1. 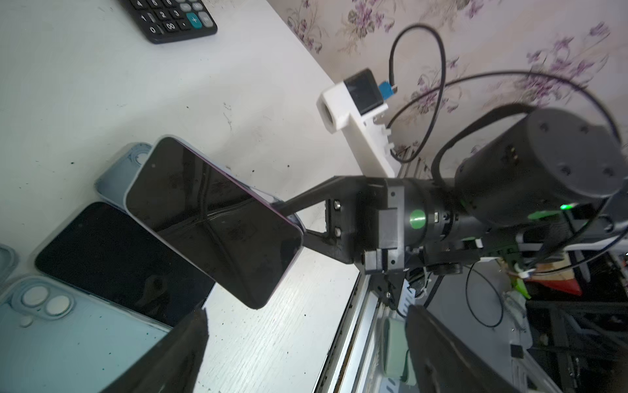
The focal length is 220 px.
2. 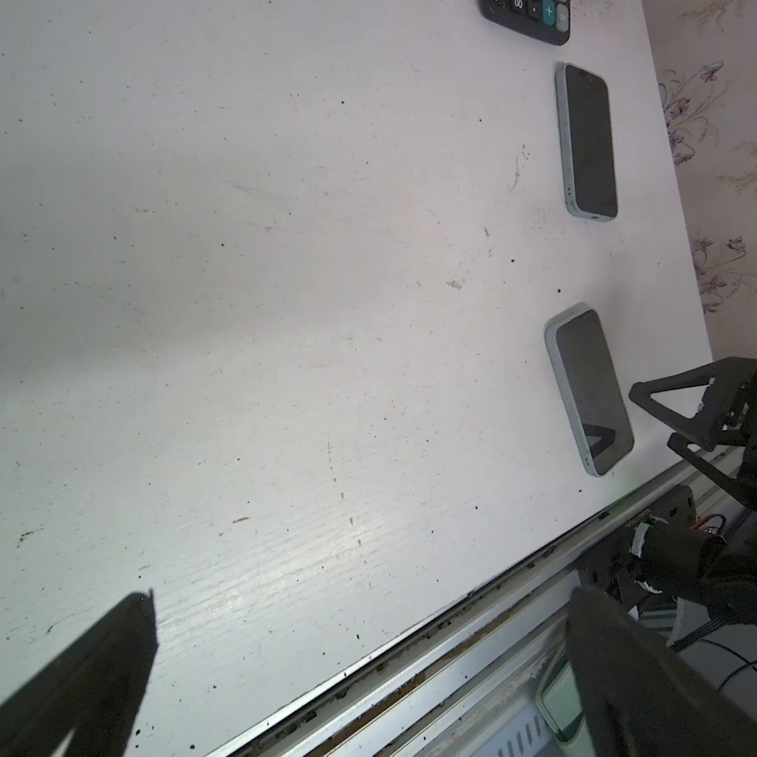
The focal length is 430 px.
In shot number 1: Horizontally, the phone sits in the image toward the left.
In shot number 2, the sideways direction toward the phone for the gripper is right.
